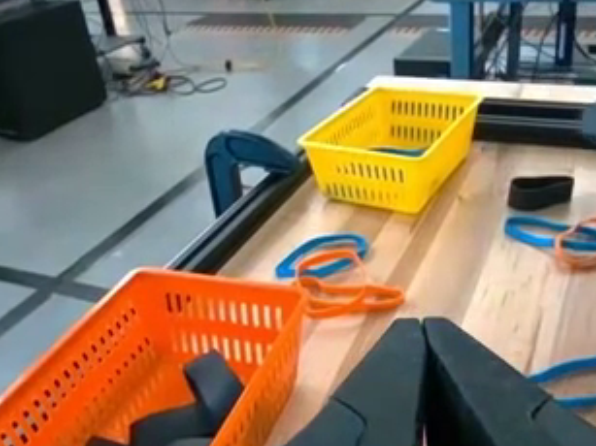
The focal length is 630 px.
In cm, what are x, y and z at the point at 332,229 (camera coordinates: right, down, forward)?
(2.9, 0.5, 50.2)

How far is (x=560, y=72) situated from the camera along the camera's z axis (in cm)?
245.8

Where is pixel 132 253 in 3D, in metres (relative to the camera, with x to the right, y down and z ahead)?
(-0.559, 0.105, 2.241)

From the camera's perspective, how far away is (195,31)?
498.5 cm

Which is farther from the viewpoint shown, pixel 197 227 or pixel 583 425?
pixel 197 227

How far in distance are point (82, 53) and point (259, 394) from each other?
3.579 meters

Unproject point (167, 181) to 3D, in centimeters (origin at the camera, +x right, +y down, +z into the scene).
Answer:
(-53.3, -17.3, 271.6)

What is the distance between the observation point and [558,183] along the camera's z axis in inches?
19.30

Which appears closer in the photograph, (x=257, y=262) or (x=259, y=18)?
(x=257, y=262)

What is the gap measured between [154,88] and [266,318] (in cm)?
373.3

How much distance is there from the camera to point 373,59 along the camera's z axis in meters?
3.920

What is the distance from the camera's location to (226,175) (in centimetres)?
59.8

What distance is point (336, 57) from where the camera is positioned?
401.0cm

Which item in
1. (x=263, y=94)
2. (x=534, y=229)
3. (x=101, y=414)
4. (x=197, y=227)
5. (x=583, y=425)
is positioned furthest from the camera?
(x=263, y=94)

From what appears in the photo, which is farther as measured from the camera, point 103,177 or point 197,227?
point 103,177

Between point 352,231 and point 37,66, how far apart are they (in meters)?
3.217

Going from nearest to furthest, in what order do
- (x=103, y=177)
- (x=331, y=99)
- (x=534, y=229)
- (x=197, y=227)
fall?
1. (x=534, y=229)
2. (x=197, y=227)
3. (x=103, y=177)
4. (x=331, y=99)

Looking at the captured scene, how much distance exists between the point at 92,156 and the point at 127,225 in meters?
0.800

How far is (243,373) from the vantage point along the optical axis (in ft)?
1.183

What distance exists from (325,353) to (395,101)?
0.322 m

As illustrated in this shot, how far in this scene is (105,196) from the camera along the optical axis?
2671 millimetres

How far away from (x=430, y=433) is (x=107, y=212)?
101.04 inches

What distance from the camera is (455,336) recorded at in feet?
0.310
